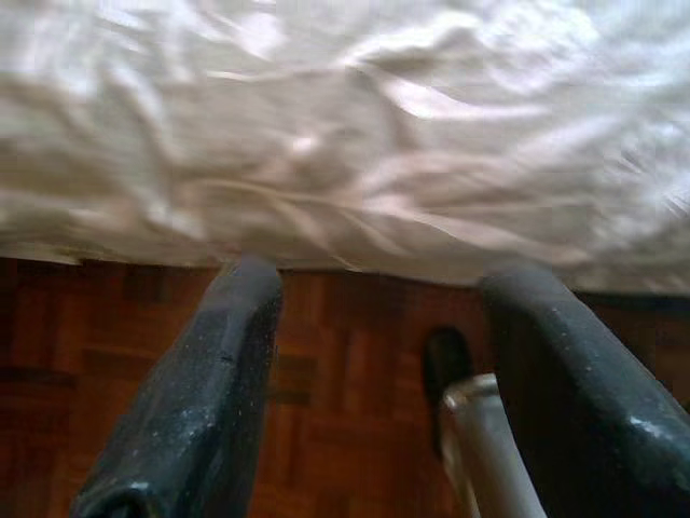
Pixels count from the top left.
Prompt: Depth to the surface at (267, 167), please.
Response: 0.217 metres

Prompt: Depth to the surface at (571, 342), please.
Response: 0.067 metres

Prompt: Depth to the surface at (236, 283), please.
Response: 0.086 metres

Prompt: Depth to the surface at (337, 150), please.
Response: 0.215 metres

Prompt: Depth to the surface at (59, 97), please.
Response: 0.200 metres

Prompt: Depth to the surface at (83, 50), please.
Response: 0.197 metres

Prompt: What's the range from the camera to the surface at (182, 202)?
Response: 0.228 metres

